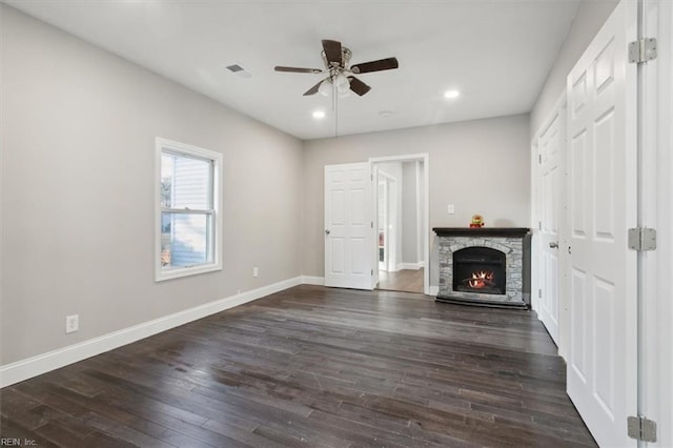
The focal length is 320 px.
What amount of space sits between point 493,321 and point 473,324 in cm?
30

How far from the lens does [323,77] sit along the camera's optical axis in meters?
3.47

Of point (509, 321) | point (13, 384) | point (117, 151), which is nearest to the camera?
point (13, 384)

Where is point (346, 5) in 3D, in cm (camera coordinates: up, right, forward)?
(160, 7, 233)

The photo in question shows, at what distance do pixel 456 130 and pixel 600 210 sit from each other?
145 inches

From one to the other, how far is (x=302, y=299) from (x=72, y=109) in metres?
3.46

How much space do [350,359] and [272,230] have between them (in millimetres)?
3034

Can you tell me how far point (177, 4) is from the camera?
2307mm

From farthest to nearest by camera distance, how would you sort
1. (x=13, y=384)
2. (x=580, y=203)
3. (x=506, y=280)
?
(x=506, y=280)
(x=13, y=384)
(x=580, y=203)

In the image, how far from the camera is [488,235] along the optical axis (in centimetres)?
447

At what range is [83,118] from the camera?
2752 mm

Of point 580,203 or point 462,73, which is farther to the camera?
point 462,73

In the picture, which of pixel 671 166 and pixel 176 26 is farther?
pixel 176 26

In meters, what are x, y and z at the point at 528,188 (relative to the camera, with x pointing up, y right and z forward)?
(0.51, 2.76, 4.56)

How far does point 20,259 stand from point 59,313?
0.53 m

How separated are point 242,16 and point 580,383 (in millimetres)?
3377

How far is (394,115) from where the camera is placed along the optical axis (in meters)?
4.65

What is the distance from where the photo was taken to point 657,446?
4.21ft

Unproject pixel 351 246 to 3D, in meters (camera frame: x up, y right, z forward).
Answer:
(-0.40, 0.27, 5.63)

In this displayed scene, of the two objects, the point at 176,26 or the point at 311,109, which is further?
the point at 311,109

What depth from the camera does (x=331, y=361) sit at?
105 inches

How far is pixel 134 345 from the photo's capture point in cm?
302

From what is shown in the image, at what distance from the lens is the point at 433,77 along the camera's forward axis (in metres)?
3.46
